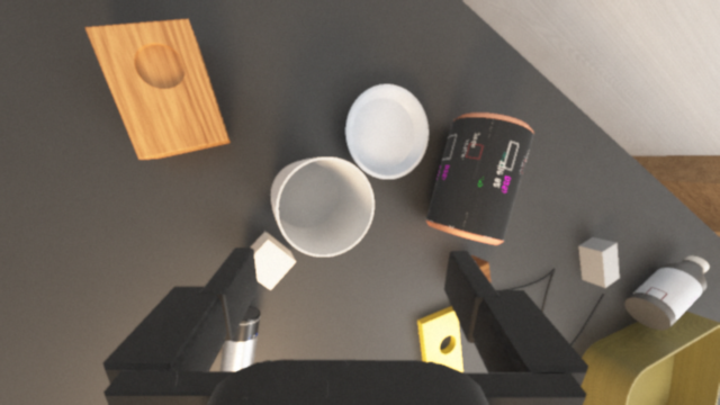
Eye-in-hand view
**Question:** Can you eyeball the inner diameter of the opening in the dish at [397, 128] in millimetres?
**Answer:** 79

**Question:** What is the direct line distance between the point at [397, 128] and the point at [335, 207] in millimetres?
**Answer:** 97

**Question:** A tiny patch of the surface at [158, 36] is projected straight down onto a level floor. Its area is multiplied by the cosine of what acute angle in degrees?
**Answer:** 1

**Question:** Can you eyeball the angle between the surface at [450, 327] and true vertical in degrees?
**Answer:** 90

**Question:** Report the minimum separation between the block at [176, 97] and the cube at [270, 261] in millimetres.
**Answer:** 79

